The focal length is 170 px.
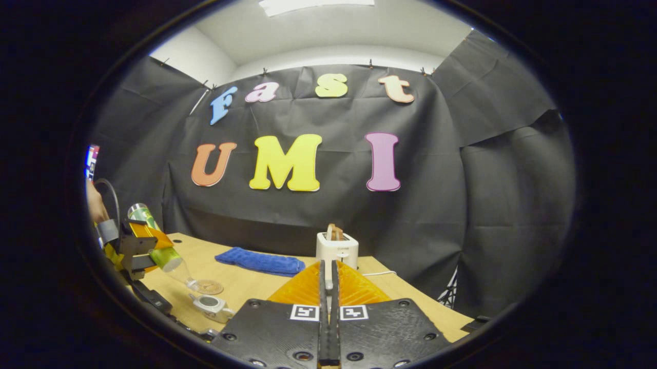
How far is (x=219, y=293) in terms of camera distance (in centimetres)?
28.4

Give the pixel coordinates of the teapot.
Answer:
(210, 305)

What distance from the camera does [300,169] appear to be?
0.74 m

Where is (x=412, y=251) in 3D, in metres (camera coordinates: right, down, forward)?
(0.363, 0.323, 0.616)

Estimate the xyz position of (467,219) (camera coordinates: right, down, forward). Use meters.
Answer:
(0.602, 0.158, 0.523)

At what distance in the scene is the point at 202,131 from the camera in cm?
83.9

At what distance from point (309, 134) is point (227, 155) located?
1.569ft

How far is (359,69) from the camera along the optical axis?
2.893ft

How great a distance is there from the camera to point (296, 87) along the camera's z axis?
878mm

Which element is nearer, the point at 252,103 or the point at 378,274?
the point at 378,274

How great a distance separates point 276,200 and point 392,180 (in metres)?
0.52

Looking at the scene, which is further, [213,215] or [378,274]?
[213,215]

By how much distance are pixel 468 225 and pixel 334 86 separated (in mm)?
1126

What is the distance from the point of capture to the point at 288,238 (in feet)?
2.29

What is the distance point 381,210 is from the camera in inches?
26.90

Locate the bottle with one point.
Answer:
[159,251]

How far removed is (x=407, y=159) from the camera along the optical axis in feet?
2.22

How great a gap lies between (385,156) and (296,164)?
0.40m

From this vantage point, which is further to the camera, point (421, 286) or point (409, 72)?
point (409, 72)
